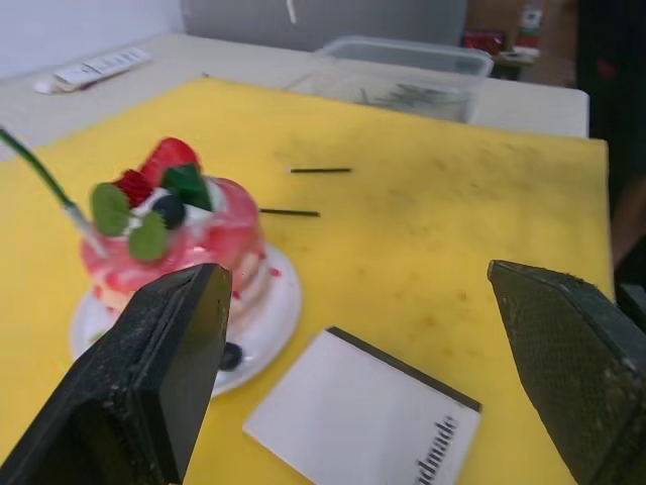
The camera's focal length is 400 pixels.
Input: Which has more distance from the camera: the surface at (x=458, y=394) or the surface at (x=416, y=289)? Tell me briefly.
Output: The surface at (x=416, y=289), by depth.
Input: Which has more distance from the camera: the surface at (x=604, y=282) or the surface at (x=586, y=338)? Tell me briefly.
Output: The surface at (x=604, y=282), by depth.
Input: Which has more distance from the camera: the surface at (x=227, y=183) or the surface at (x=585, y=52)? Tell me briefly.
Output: The surface at (x=585, y=52), by depth.
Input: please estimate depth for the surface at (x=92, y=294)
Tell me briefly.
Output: The surface at (x=92, y=294) sits about 21.2 cm away.
